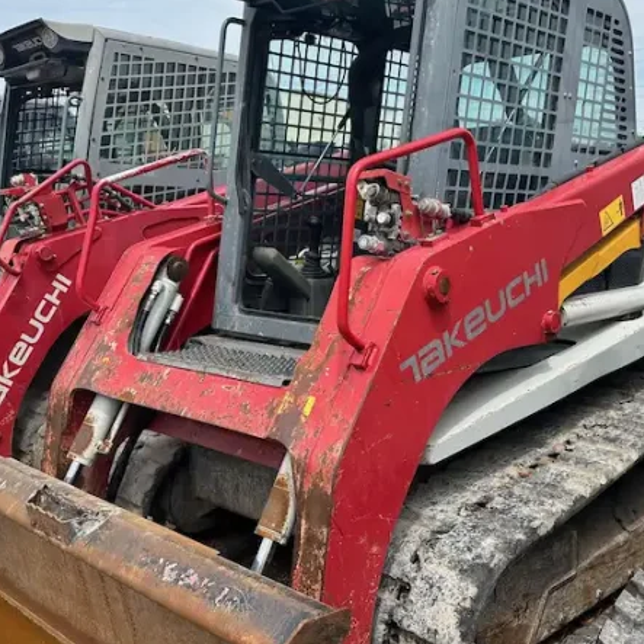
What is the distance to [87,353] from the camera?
3.54 meters

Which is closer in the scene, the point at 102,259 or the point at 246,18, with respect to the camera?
the point at 246,18

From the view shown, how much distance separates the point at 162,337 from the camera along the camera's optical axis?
3775 mm

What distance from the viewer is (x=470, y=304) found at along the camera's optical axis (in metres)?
2.69

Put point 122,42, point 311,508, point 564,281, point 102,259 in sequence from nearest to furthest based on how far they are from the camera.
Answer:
point 311,508
point 564,281
point 102,259
point 122,42

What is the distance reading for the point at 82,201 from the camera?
17.6 ft

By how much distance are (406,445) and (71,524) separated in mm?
937

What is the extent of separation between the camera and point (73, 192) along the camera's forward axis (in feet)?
15.9

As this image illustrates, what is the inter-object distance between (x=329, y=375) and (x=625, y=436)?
38.9 inches

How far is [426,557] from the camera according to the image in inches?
94.9

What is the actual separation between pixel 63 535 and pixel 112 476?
3.17ft

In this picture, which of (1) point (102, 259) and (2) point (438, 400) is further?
(1) point (102, 259)

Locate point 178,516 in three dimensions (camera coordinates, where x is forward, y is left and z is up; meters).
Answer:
(3.50, 0.53, -0.72)

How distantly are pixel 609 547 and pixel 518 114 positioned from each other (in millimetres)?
1524

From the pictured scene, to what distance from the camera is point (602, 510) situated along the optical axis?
3.14m

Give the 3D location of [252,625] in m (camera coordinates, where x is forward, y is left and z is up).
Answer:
(2.07, 0.15, -0.66)

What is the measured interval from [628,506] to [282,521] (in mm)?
1342

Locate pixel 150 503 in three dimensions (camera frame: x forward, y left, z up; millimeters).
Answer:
(3445, 624, -662)

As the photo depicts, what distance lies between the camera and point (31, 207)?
464 centimetres

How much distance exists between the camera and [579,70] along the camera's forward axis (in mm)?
3585

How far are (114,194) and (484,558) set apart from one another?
3.57 m

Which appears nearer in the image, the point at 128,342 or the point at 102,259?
the point at 128,342

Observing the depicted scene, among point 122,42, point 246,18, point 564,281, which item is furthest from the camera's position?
point 122,42
